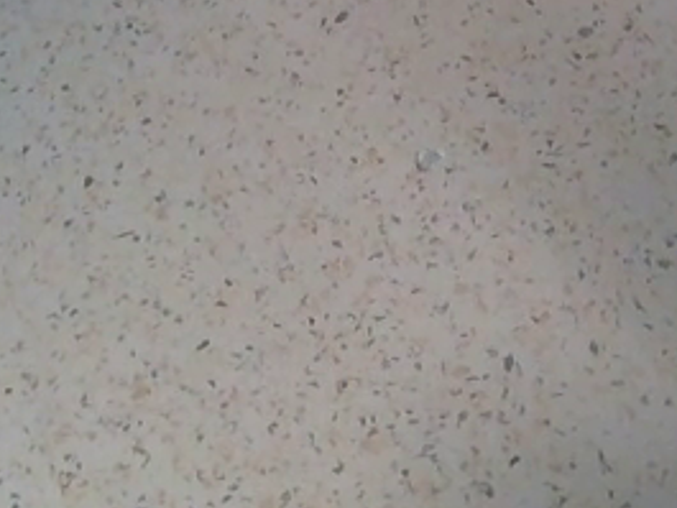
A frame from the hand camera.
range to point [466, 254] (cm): 32.0
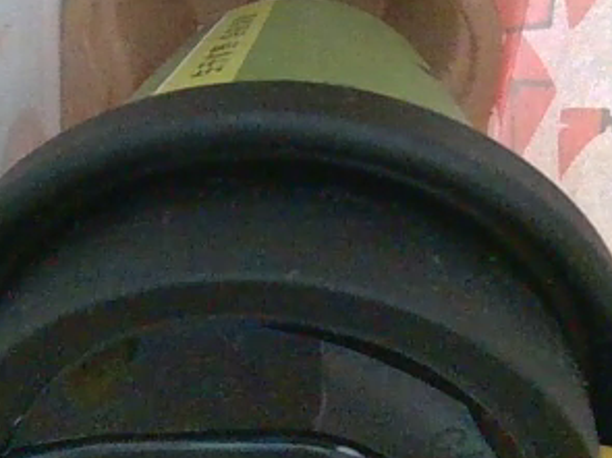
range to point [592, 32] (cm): 15.9
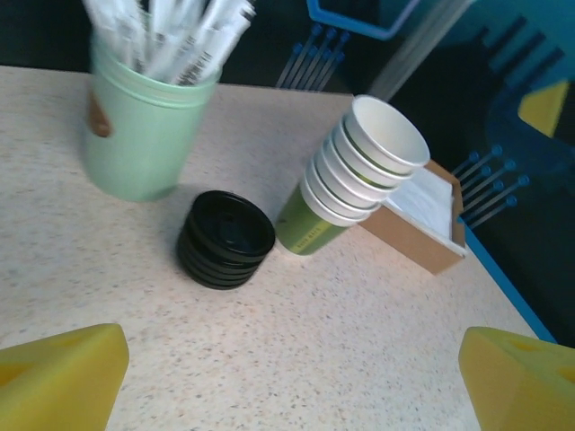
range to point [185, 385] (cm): 30.2
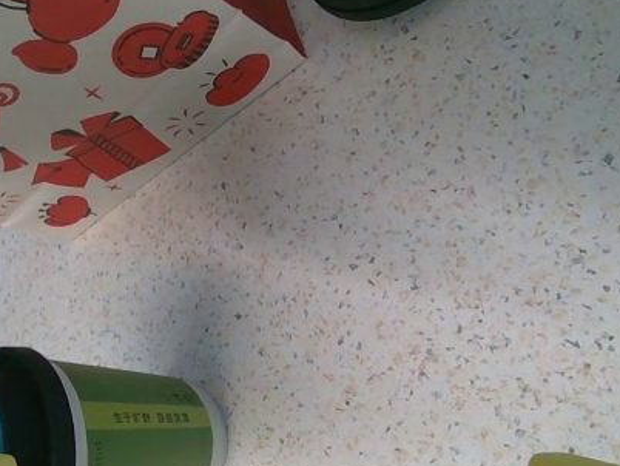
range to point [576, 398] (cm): 21.8
